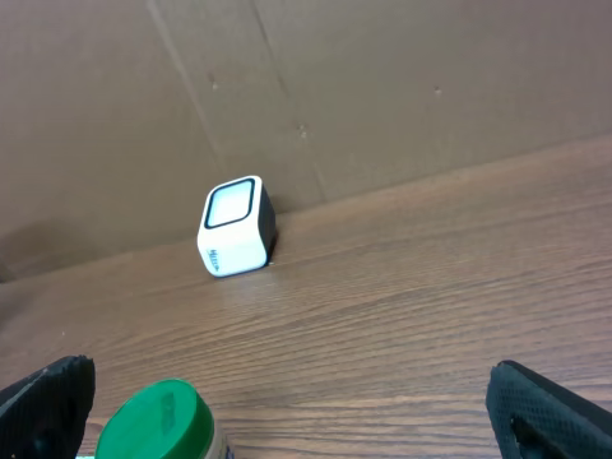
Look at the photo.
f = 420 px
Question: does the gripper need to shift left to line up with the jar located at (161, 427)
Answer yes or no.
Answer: Yes

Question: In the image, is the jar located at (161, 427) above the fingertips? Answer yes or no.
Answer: No

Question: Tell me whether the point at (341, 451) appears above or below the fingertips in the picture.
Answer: Below

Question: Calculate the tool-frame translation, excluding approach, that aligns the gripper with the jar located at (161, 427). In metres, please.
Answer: Left: 0.076m, down: 0.133m

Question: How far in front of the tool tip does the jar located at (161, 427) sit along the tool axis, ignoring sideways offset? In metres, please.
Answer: 0.096m

